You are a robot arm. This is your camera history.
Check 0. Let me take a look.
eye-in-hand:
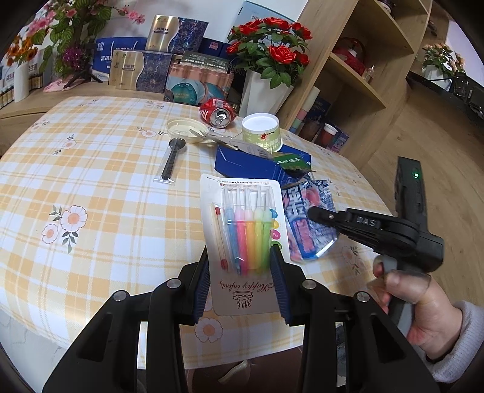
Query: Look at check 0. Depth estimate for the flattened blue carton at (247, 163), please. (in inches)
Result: 10.6 inches
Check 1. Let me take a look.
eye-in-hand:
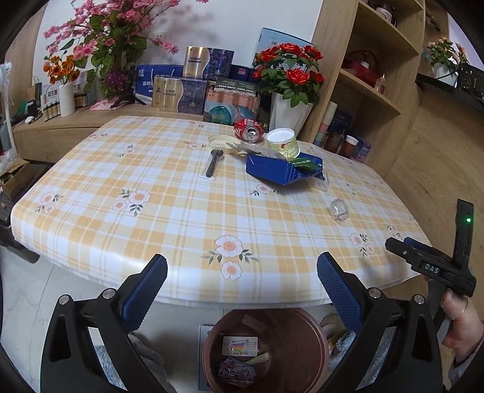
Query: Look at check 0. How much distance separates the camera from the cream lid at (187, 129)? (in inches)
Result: 14.7 inches
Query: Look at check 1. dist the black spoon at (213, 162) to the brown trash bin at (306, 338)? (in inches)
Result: 18.4 inches
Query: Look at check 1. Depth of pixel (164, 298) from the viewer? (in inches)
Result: 7.8 inches
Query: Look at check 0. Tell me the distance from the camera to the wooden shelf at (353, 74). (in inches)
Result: 18.4 inches
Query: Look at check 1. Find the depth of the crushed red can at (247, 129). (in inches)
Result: 20.6 inches
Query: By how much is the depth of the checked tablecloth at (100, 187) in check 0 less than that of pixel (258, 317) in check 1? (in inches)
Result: 9.7 inches
